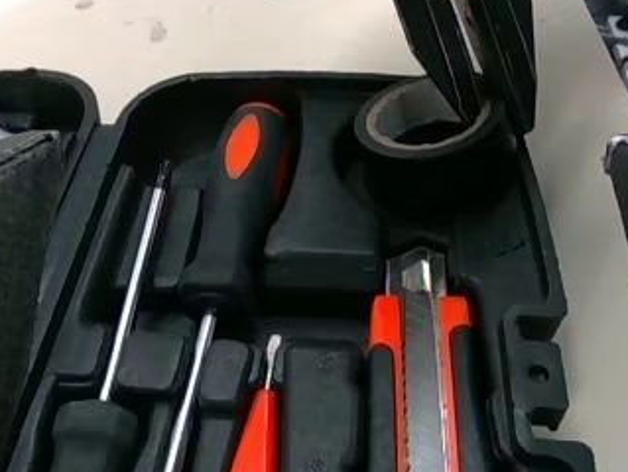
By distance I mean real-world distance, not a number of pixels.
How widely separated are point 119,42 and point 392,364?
0.817 feet

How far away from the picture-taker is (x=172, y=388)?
21.0 cm

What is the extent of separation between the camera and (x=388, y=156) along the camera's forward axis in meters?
0.244

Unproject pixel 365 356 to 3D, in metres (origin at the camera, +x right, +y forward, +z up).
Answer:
(0.015, 0.224, -0.035)

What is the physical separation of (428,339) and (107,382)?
0.089 meters

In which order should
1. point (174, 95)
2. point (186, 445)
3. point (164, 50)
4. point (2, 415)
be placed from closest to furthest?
point (2, 415), point (186, 445), point (174, 95), point (164, 50)

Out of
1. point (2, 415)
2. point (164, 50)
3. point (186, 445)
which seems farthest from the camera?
point (164, 50)

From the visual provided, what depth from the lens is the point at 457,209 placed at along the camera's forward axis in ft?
0.807

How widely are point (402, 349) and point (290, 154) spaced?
9.0cm

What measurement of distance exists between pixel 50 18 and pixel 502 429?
33.1 centimetres

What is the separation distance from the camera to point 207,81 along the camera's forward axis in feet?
0.953

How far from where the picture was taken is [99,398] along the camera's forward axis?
21.2cm

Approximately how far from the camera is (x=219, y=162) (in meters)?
0.263

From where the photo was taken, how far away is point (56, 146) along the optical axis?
3.92 inches

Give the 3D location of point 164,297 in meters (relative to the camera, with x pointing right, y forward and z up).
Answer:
(-0.046, 0.239, -0.019)

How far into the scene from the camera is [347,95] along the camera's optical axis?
0.287m

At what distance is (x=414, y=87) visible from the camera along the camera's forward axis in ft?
0.898

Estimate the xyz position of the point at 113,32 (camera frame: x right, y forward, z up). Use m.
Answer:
(-0.103, 0.393, 0.105)

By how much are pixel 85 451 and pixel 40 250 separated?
0.124 metres

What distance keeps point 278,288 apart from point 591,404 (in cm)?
9.9

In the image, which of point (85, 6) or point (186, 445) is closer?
point (186, 445)

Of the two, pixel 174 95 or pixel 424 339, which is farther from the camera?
pixel 174 95
